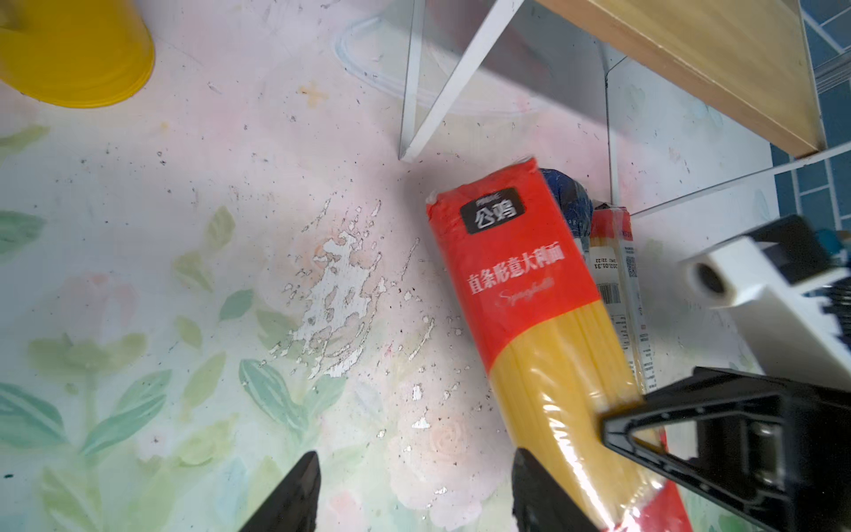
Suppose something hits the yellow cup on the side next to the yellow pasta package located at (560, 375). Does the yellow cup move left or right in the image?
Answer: Left.
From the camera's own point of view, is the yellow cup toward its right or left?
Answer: Left.
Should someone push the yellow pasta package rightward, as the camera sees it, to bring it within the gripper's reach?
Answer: No.
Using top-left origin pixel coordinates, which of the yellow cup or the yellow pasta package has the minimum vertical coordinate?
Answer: The yellow cup.
